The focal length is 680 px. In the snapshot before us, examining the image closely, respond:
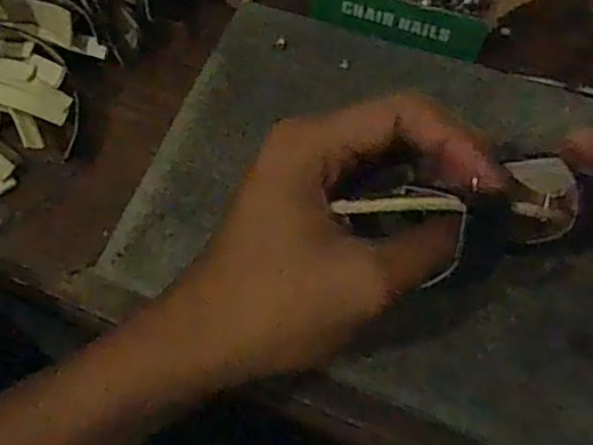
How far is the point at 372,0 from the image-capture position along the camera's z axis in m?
0.441

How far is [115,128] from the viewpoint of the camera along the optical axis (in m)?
0.438

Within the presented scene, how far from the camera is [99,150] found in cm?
43.2

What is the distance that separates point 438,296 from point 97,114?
0.794 feet

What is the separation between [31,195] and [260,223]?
0.780 ft

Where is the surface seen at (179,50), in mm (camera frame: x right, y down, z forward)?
(-82, -120, 461)

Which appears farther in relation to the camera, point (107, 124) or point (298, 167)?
point (107, 124)

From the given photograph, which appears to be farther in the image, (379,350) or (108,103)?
(108,103)

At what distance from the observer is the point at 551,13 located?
0.470 metres

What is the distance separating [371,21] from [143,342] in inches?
11.45

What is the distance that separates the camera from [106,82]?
44.3cm

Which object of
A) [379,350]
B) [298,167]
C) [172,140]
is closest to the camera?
[298,167]

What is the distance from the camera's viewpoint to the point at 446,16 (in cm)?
43.3

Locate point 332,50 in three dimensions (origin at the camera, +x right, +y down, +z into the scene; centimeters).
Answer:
(2.4, -11.5, 44.4)

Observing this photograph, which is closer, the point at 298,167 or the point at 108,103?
the point at 298,167

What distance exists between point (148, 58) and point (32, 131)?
0.312 feet

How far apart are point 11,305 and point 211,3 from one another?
0.239m

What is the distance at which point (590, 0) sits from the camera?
475 mm

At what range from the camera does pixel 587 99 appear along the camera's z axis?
17.14 inches

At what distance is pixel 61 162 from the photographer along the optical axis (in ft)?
1.384

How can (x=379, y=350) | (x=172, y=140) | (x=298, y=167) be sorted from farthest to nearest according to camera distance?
(x=172, y=140) > (x=379, y=350) > (x=298, y=167)

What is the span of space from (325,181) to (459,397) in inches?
7.20

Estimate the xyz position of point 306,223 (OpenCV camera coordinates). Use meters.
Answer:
(0.003, 0.000, 0.237)
